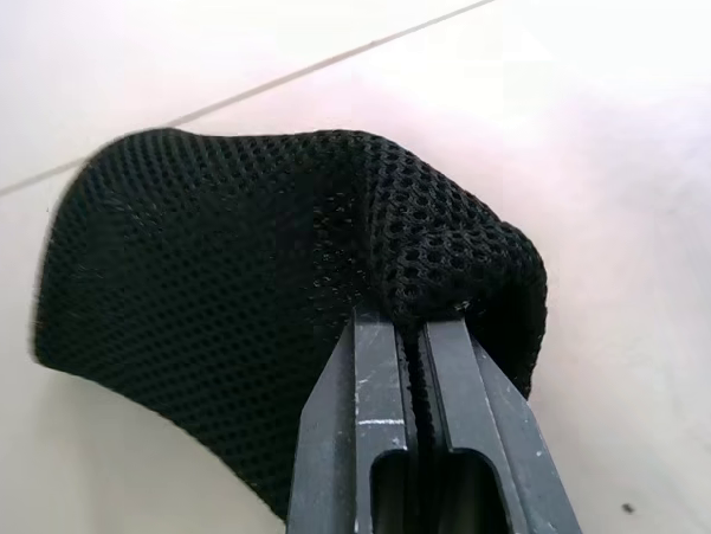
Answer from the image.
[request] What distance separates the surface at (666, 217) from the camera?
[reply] around 0.147 m
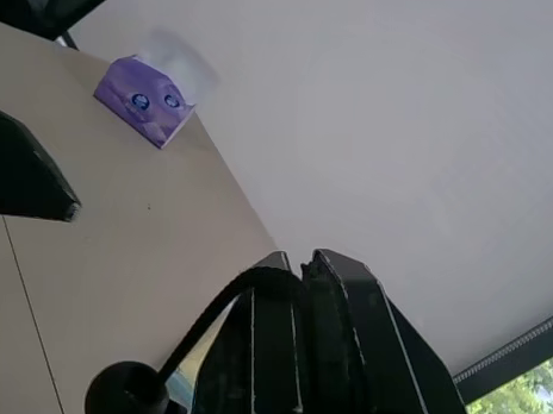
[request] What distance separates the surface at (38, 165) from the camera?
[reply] around 0.141 m
